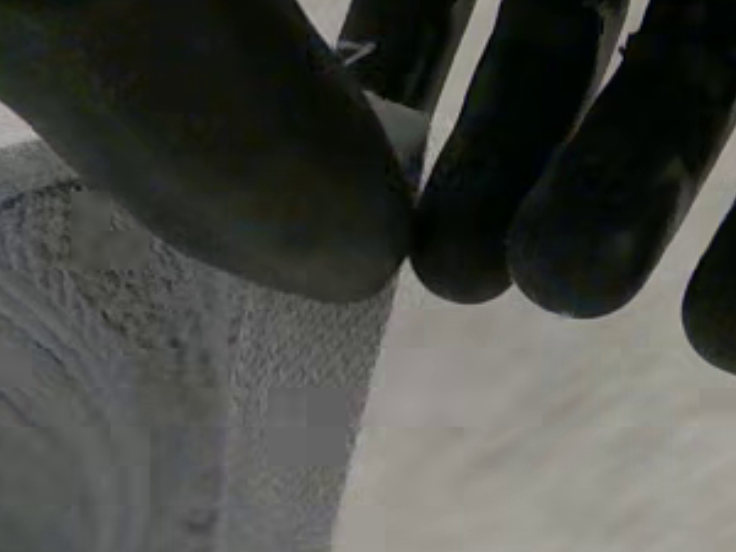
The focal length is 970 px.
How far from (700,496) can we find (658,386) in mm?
73

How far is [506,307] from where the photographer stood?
64.9 centimetres

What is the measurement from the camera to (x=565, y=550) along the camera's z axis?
1.943ft

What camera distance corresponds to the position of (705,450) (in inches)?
22.48

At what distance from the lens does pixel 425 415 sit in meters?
0.656

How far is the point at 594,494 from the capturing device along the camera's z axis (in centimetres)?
59.3

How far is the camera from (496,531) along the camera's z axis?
614mm

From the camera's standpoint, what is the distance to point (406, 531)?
0.641 metres

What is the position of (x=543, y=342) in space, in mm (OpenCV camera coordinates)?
(116, 44, 632)

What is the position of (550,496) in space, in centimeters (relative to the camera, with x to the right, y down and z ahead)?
(11.7, 14.2, 60.5)

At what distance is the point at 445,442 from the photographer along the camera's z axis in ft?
2.115

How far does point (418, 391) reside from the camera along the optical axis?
26.05 inches

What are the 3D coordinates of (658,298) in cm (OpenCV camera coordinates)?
(18.5, 1.4, 60.5)
